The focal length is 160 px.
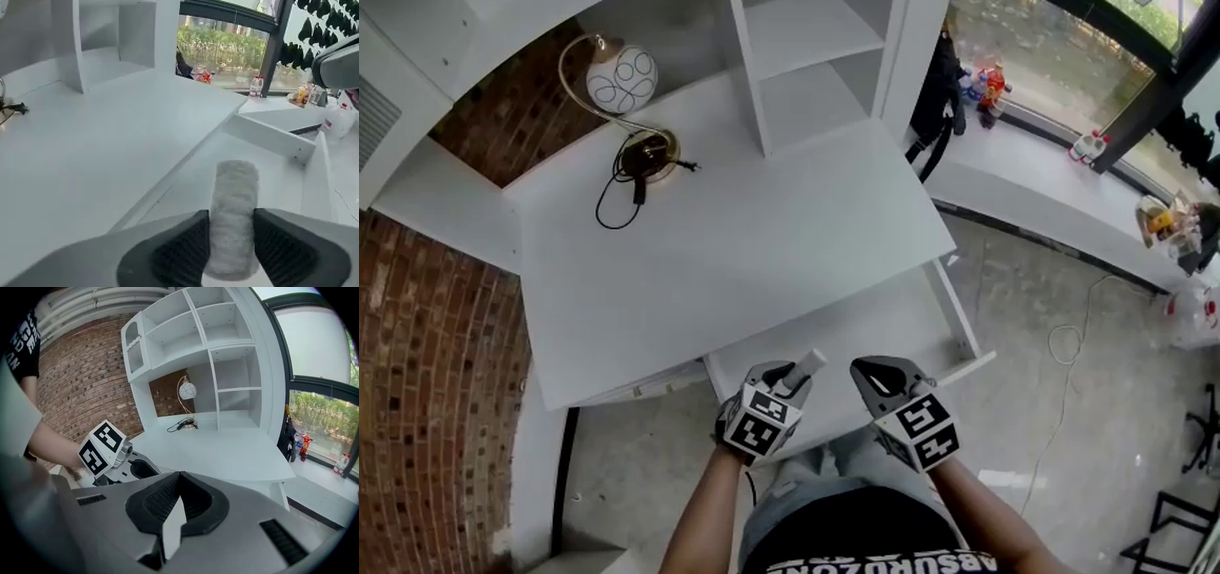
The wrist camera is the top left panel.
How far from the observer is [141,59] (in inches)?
23.99

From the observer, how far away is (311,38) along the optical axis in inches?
44.98

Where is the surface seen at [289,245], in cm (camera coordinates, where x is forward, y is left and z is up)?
(6.0, -5.0, -5.3)

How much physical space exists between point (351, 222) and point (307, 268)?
1.453 m

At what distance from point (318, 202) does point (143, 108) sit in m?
0.409

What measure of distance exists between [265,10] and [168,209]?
1637 mm

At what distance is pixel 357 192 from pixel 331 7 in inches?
83.94

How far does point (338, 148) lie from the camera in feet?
4.334

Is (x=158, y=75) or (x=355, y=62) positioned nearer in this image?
(x=355, y=62)

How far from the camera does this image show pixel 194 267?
89 mm

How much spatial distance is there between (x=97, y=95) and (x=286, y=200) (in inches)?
21.35

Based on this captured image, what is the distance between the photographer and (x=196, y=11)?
0.883 metres

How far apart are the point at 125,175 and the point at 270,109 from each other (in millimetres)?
1361

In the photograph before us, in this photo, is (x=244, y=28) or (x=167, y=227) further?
(x=244, y=28)

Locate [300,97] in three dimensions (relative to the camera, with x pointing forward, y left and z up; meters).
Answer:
(1.337, -1.276, 0.506)

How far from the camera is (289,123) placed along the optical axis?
1.364 m

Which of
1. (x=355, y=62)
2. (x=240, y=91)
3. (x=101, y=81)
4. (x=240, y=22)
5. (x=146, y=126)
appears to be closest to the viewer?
(x=355, y=62)

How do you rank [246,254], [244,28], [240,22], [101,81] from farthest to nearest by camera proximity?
[244,28] > [240,22] > [101,81] > [246,254]

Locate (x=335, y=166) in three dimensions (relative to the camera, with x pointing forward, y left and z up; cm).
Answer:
(112.6, -156.3, -27.7)

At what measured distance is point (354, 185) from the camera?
90.5cm

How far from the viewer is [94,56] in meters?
0.592

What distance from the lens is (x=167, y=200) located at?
339 millimetres
